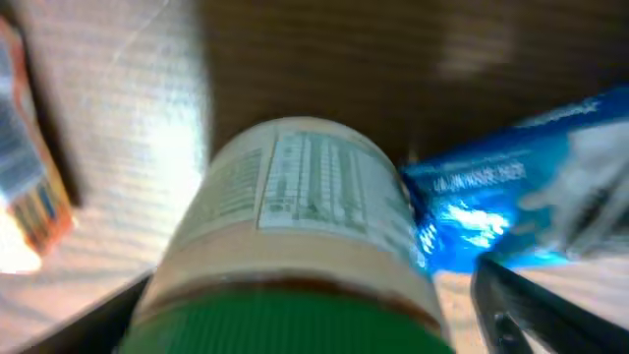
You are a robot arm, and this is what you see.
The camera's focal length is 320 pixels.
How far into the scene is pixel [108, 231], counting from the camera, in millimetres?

132

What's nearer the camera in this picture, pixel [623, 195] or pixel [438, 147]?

pixel [623, 195]

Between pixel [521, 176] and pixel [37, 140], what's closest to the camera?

pixel [521, 176]

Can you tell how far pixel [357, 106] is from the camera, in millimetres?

96

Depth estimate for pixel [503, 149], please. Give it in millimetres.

81

